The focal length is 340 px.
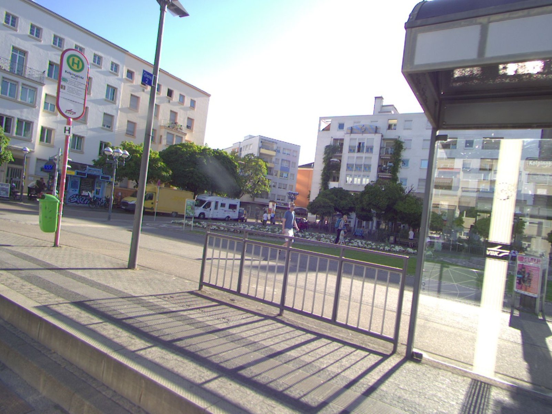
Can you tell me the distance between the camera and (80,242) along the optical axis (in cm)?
959

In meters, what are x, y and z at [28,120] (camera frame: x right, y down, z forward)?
(-23.66, -7.90, 34.13)

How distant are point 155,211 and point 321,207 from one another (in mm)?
16492

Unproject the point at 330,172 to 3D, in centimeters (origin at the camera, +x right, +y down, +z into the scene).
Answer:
(919, -555, 5698)

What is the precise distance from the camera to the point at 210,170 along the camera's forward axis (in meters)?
40.0

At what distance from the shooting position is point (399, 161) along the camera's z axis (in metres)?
50.7

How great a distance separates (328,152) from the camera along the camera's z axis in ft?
187

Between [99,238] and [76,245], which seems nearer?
[76,245]

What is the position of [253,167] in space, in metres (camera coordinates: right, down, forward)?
(-4.58, -7.66, 69.58)

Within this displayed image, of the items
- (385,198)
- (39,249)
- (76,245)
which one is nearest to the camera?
(39,249)

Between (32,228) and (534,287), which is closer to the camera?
(534,287)

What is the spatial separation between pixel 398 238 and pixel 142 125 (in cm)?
3437

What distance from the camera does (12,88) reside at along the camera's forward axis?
3354cm

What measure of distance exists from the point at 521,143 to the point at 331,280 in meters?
5.96

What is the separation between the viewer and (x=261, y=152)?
79.7m

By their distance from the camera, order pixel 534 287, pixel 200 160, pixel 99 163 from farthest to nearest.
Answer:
pixel 200 160, pixel 99 163, pixel 534 287

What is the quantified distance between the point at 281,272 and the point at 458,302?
4343mm

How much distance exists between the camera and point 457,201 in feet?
152

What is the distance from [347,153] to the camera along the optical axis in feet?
181

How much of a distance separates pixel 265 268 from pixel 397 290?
3.42m

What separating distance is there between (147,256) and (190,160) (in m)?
32.3

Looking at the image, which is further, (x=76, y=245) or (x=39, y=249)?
(x=76, y=245)

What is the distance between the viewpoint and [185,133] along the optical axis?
5080cm
